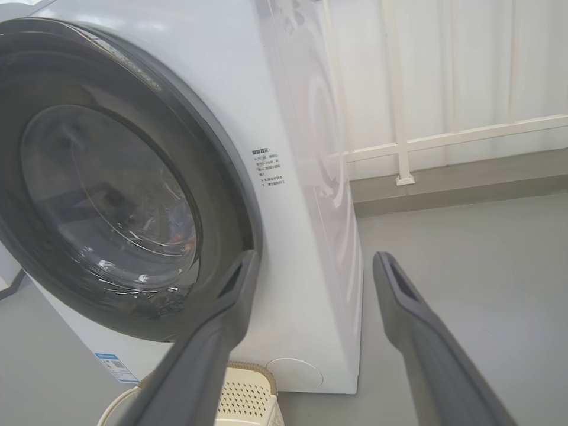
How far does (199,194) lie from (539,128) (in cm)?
135.5

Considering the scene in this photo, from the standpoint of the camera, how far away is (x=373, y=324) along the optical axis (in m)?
0.710

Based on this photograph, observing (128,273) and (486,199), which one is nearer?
(128,273)

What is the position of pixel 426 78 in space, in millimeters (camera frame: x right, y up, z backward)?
(580, 551, -1180)

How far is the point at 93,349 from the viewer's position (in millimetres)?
691

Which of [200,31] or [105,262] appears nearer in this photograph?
[200,31]

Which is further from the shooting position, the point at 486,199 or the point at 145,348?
the point at 486,199

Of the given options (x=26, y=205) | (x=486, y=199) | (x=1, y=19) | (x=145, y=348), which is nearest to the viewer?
(x=1, y=19)

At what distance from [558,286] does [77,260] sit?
3.543ft

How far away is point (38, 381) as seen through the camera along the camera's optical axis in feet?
2.843

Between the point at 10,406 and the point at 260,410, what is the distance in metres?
0.782

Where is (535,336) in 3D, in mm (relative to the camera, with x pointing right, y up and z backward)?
(533, -262, -549)

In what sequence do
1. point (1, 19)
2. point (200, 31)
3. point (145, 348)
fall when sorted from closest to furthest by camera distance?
point (200, 31) < point (1, 19) < point (145, 348)

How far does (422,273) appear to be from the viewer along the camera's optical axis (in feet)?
2.762

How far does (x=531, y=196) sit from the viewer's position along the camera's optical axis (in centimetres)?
106.4

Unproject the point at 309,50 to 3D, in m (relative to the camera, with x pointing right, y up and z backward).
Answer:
(0.043, 0.278, -0.515)

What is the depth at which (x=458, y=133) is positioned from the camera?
1.195 m

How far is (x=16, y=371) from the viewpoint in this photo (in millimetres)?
942

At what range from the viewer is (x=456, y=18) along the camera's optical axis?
3.431ft

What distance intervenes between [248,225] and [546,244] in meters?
0.942

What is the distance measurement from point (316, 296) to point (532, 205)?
1.060m

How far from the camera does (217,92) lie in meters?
0.338

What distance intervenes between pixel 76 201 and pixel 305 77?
0.446 metres
